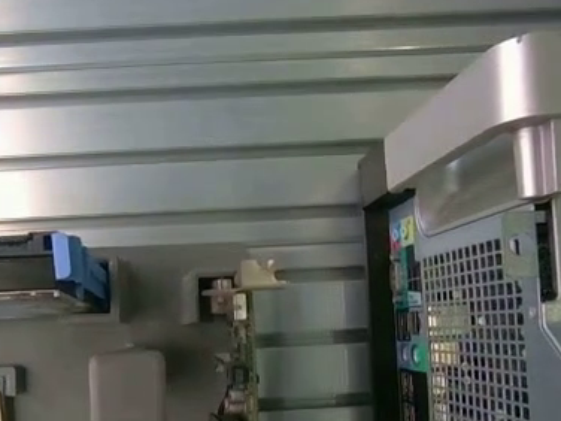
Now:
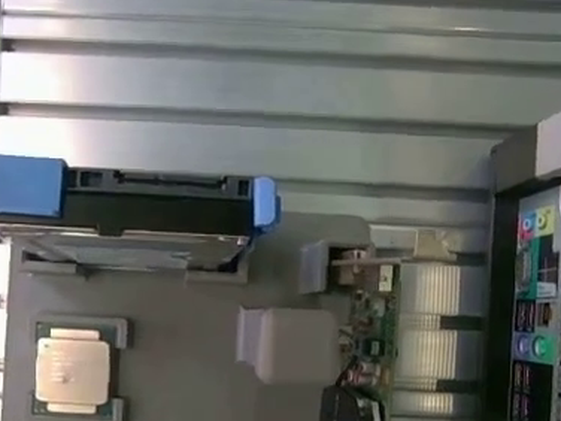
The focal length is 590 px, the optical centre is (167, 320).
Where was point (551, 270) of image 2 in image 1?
[416, 280]
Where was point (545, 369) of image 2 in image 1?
[421, 377]
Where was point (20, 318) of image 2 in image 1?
out of view
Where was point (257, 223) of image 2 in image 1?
[58, 277]
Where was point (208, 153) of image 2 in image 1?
[83, 195]
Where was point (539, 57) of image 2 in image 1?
[396, 72]
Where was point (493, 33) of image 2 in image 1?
[349, 53]
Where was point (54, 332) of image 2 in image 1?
out of view
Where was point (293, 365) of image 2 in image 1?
[121, 409]
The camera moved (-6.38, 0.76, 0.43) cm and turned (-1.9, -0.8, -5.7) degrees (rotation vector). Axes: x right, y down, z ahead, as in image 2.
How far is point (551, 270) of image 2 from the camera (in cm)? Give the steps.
In image 1: (416, 280)
Lens distortion: small
Corrected for the turn = (416, 280) rotated by (1.9, 0.8, 5.7) degrees = (430, 286)
Disparity in x = 430 - 551 = -121 px
Pixels from centre = 430 - 167 = 263 px
Depth = (focal length * move right - pixels from centre * move ahead) / disparity = (590 * (-6.38) - 263 * 0.43) / (-121) = (-3764.2 - 113.09) / (-121) = -3877.29 / (-121) = 32.0 cm
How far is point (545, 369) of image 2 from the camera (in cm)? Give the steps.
In image 1: (421, 377)
Lens distortion: small
Corrected for the turn = (421, 377) rotated by (1.9, 0.8, 5.7) degrees = (424, 383)
Disparity in x = 424 - 545 = -121 px
Pixels from centre = 424 - 167 = 257 px
Depth = (focal length * move right - pixels from centre * move ahead) / disparity = (590 * (-6.38) - 257 * 0.43) / (-121) = (-3764.2 - 110.51) / (-121) = -3874.71 / (-121) = 32.0 cm
